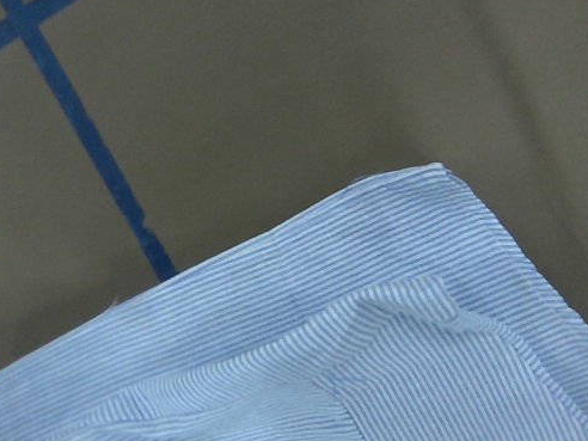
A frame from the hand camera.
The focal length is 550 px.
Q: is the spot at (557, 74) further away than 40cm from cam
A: no
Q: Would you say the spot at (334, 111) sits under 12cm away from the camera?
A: no
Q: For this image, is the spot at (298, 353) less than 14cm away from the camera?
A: no
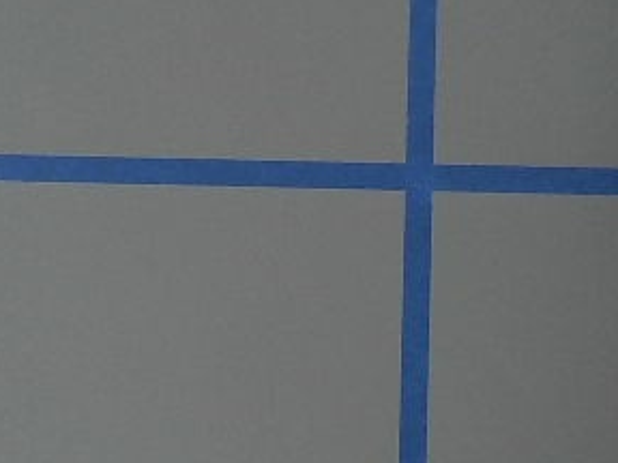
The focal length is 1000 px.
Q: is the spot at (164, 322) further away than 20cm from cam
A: yes
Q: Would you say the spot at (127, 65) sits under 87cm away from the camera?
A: yes
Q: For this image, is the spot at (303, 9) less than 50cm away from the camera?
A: yes
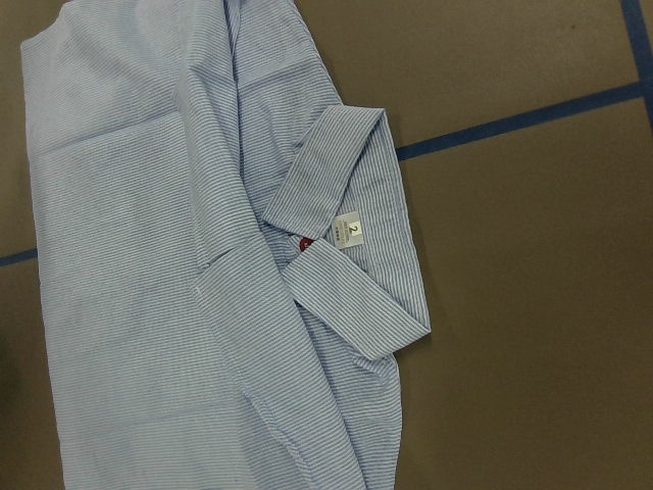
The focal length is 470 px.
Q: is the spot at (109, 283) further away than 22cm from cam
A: yes
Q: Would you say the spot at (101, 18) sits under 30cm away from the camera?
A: no
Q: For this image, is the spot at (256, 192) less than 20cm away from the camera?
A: no
